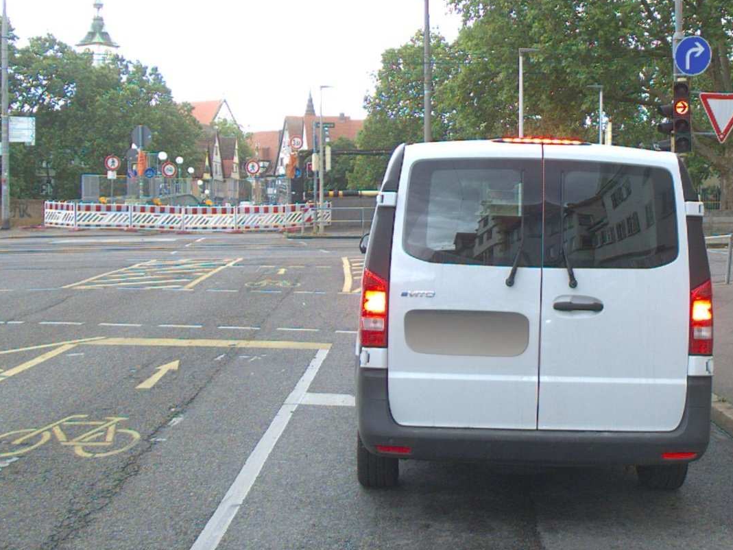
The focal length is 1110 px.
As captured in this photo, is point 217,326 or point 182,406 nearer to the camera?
point 182,406

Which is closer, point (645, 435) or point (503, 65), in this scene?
point (645, 435)

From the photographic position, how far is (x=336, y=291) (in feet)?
60.5

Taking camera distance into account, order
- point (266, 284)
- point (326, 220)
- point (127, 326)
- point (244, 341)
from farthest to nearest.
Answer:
point (326, 220), point (266, 284), point (127, 326), point (244, 341)

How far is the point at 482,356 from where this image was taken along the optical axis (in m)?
5.45

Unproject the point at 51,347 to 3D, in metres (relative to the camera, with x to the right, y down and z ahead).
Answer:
(-3.21, 0.70, 11.81)

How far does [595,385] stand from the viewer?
5.41m

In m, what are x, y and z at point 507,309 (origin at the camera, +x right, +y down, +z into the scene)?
(0.69, 0.16, 5.39)

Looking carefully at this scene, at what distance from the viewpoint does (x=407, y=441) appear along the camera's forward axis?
5.44 metres

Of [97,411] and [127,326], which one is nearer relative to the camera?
[97,411]

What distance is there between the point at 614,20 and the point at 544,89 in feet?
13.5

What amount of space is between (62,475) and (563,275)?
10.5 feet

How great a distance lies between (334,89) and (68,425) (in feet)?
109

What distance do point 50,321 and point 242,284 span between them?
19.7 ft

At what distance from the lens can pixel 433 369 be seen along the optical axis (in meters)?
5.43

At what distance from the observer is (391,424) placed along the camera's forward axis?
540cm

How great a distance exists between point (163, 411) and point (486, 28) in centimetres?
3662

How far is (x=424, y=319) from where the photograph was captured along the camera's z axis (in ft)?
17.8

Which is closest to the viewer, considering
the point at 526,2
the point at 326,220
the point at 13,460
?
the point at 13,460

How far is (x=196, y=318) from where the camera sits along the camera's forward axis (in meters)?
14.4

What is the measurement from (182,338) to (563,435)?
308 inches

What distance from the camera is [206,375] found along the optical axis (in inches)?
404

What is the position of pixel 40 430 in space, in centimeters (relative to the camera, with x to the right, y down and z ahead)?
(-221, 100, 789)
